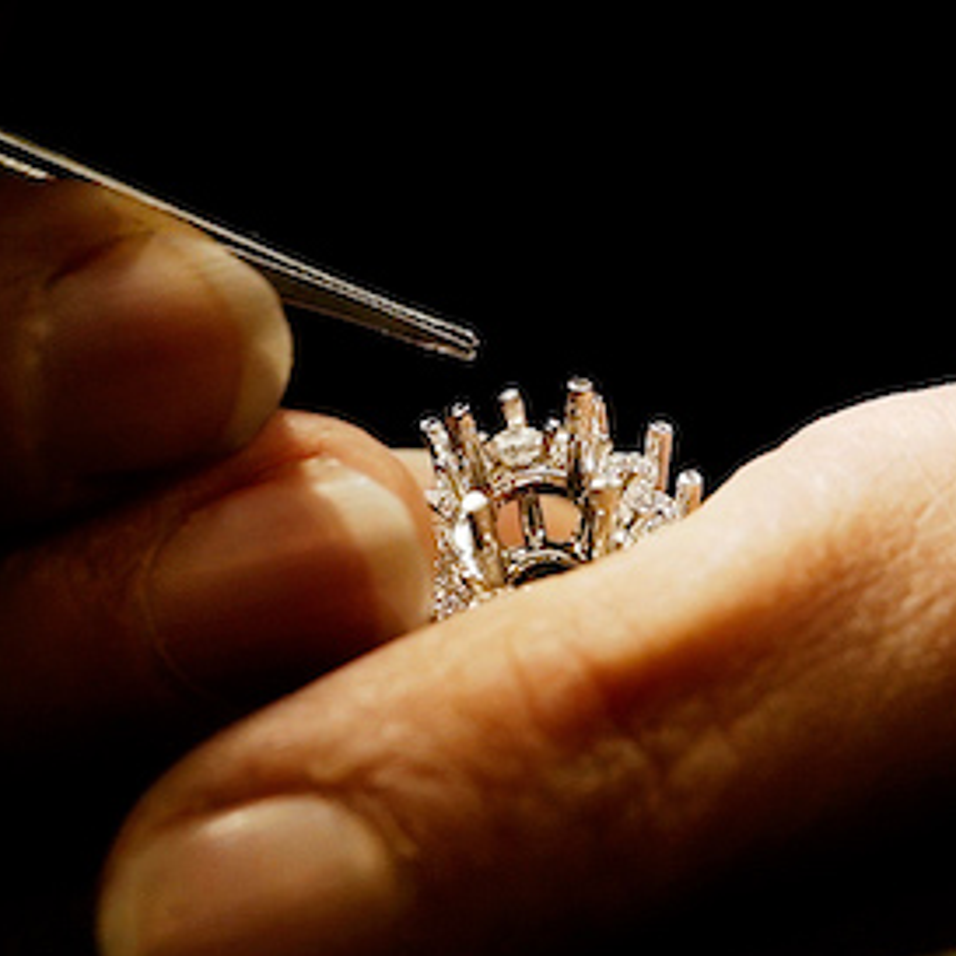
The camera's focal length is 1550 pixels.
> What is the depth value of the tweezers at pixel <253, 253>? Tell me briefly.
7 centimetres, roughly.
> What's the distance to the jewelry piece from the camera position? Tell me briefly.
8 centimetres.
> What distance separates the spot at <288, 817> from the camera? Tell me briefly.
The spot at <288, 817> sits about 5 centimetres away.
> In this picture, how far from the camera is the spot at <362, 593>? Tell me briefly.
About 6 centimetres.
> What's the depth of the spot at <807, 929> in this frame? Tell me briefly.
It's about 6 centimetres away.
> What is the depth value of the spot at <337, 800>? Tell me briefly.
Somewhere near 5 centimetres.
